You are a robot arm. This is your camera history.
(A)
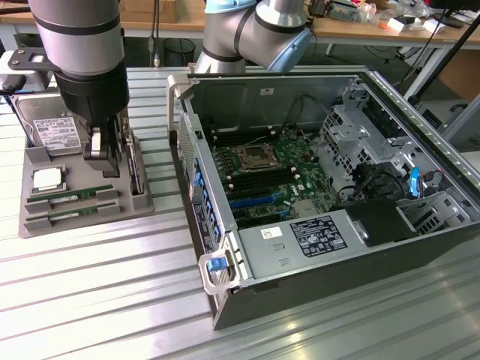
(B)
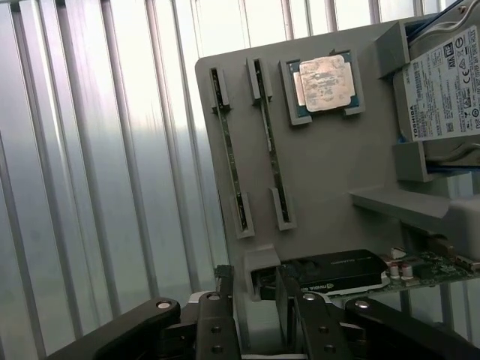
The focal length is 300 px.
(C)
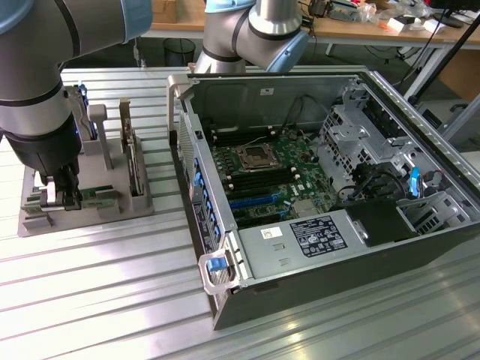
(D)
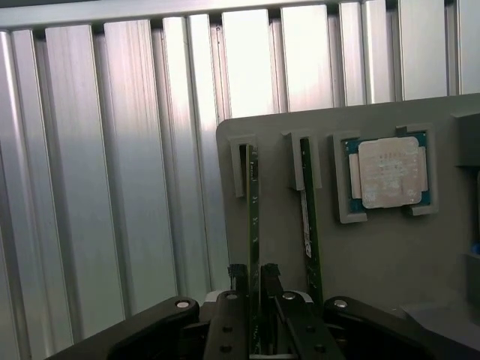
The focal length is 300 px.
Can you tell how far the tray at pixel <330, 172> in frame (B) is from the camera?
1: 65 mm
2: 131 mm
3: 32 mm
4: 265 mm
4
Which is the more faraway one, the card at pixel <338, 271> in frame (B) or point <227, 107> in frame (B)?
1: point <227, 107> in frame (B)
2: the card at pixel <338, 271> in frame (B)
1
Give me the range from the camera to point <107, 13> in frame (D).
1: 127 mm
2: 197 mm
2
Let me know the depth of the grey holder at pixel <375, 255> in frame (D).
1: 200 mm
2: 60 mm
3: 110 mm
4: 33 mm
1
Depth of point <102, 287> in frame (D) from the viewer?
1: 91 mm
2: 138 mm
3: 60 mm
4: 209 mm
4
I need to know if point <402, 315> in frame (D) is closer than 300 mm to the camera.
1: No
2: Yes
2
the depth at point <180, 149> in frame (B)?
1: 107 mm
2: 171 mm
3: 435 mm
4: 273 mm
4
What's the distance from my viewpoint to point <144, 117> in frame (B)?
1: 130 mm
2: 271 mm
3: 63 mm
2
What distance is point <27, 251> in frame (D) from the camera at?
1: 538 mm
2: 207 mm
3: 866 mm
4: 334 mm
2
